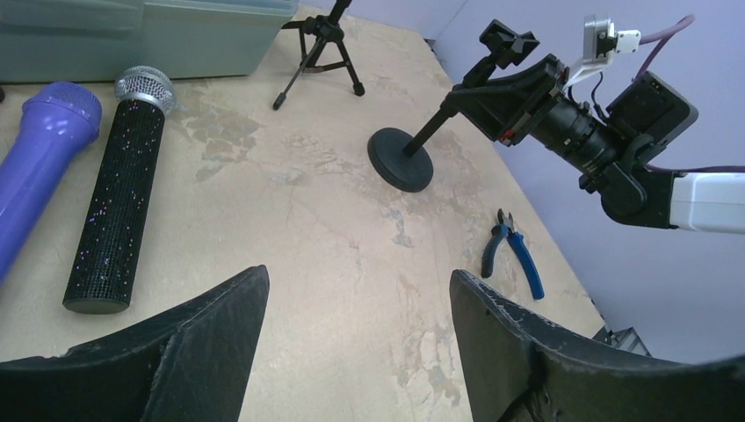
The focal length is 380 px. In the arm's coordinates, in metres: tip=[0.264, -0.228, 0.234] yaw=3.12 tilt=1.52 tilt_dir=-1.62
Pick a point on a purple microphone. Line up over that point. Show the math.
Purple microphone: at (61, 120)
Going straight down, the gripper lands at: (224, 394)
Gap right in the image ≈ -0.180 m
Gap up in the image ≈ 0.164 m
Image right, in the arm's axes = (cos(yaw), sin(yaw)) = (cos(3.12), sin(3.12)) = (-1.000, 0.022)
Image up, in the arm's axes = (-sin(yaw), cos(yaw)) = (-0.022, -1.000)
Move = gap right × image right + gap up × image up = -0.180 × (-1.000, 0.022) + 0.164 × (-0.022, -1.000) = (0.176, -0.168) m
Target = tip + move = (0.264, -0.228) + (0.176, -0.168) = (0.440, -0.396) m
Distance to move = √(0.176² + (-0.168)²) = 0.243 m
Lined up before the move (within 0.02 m)? 0.243 ≥ 0.02, so no
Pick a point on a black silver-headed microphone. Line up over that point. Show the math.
Black silver-headed microphone: at (104, 265)
Going straight down, the gripper lands at: (224, 394)
Gap right in the image ≈ -0.108 m
Gap up in the image ≈ 0.064 m
Image right, in the arm's axes = (cos(yaw), sin(yaw)) = (cos(3.12), sin(3.12)) = (-1.000, 0.022)
Image up, in the arm's axes = (-sin(yaw), cos(yaw)) = (-0.022, -1.000)
Move = gap right × image right + gap up × image up = -0.108 × (-1.000, 0.022) + 0.064 × (-0.022, -1.000) = (0.107, -0.066) m
Target = tip + move = (0.264, -0.228) + (0.107, -0.066) = (0.371, -0.294) m
Distance to move = √(0.107² + (-0.066)²) = 0.126 m
Lined up before the move (within 0.02 m)? 0.126 ≥ 0.02, so no
